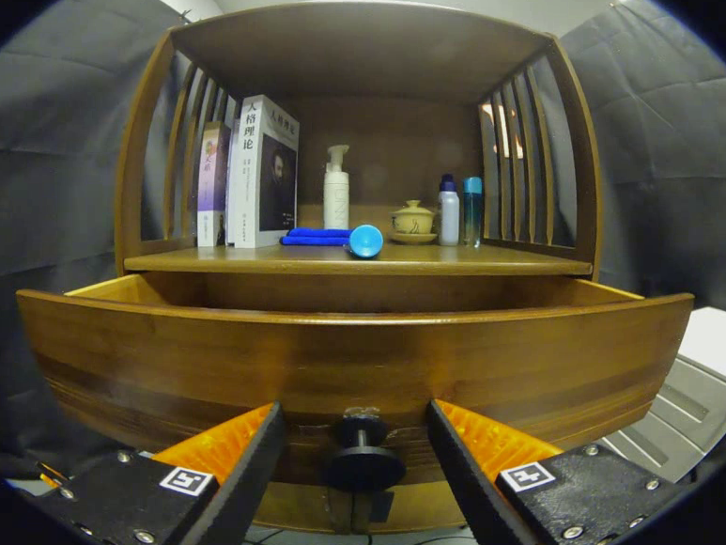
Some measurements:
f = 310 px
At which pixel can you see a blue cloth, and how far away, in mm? (317, 234), 471 millimetres
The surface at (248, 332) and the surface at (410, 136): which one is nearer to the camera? It looks like the surface at (248, 332) is nearer.
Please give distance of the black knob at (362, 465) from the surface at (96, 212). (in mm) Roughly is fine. Somewhere around 985 millimetres.
